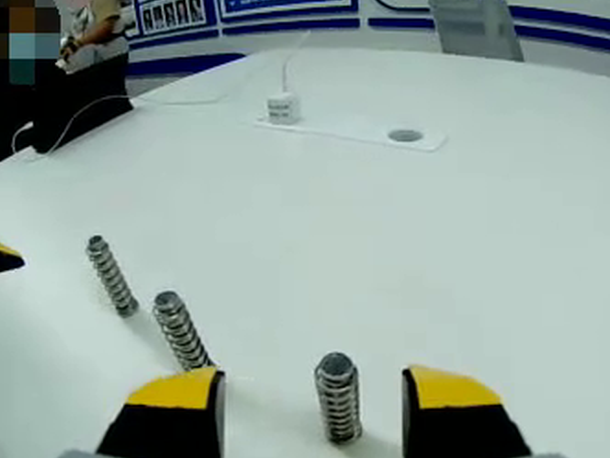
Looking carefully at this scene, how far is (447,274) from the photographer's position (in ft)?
0.783

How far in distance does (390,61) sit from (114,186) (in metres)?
0.682

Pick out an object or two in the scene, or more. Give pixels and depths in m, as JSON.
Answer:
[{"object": "end spring", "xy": [338, 398], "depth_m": 0.130}]

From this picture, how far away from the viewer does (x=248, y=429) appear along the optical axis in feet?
0.545

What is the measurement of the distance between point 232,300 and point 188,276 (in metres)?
0.045

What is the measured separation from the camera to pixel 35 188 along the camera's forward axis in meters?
0.446

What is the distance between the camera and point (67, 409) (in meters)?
0.173

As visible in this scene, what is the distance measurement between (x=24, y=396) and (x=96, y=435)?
2.60 inches

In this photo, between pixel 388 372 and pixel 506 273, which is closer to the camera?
pixel 388 372

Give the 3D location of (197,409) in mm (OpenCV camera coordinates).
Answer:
(-26, 44, 83)

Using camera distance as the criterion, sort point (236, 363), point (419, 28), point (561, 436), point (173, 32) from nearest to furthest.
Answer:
point (561, 436) < point (236, 363) < point (419, 28) < point (173, 32)

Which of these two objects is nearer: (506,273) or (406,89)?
(506,273)

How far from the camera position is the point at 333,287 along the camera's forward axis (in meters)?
0.243

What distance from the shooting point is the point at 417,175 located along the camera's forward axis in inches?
13.86

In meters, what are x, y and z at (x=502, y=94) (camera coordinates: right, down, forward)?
(0.329, -0.217, 0.554)

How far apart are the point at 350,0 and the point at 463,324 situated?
7.684 feet

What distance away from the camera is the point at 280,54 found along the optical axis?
106.6cm

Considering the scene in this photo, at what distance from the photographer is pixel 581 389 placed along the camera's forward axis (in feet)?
0.485
